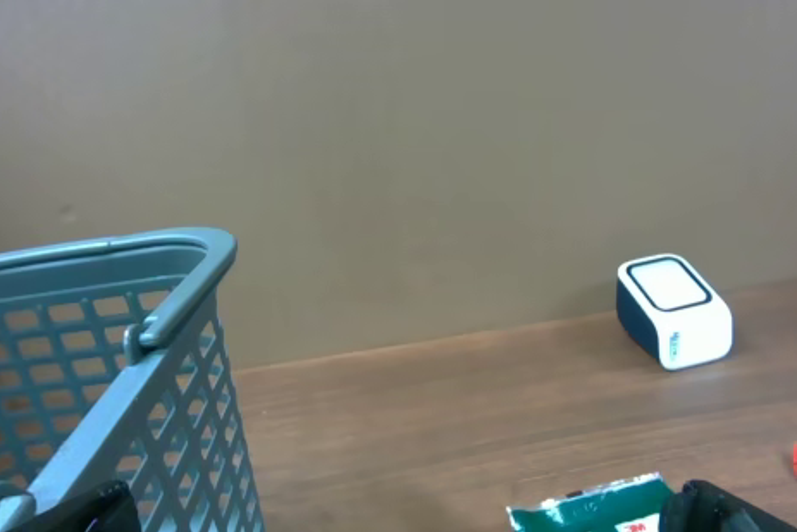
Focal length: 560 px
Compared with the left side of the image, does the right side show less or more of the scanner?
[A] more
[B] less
[A] more
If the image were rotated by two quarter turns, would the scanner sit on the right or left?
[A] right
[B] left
[B] left
